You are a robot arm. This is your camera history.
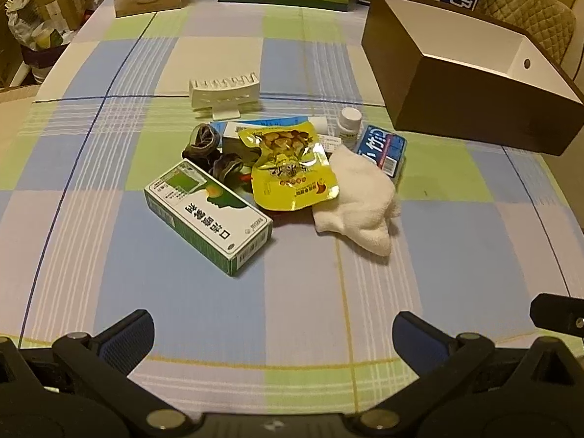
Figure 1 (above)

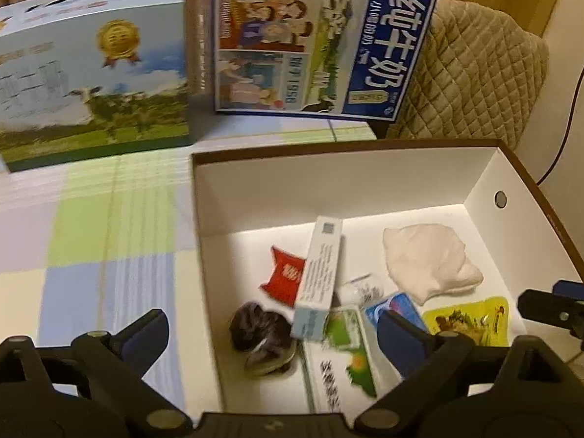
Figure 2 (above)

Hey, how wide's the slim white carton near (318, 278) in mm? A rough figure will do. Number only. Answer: 27
